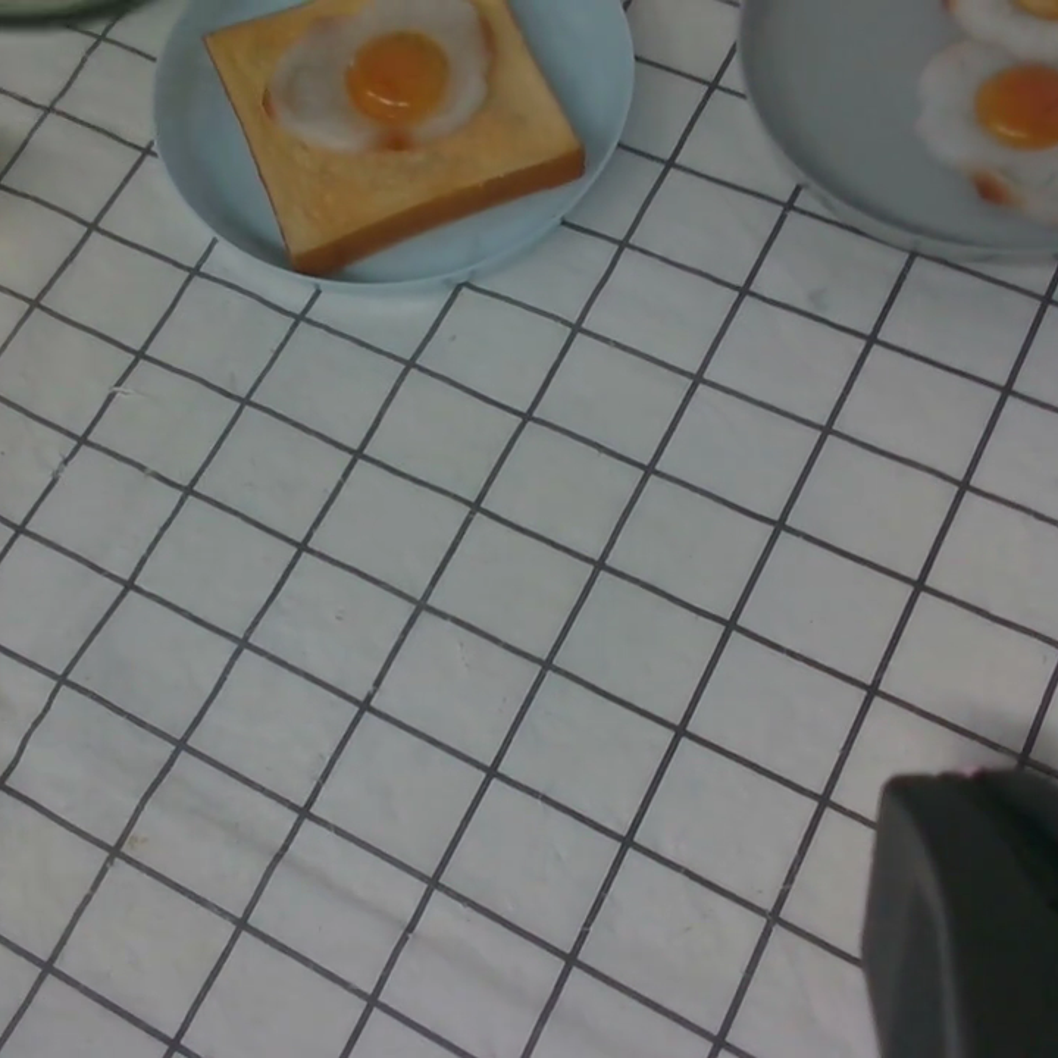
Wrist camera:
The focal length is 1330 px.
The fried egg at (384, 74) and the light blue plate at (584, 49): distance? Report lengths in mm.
82
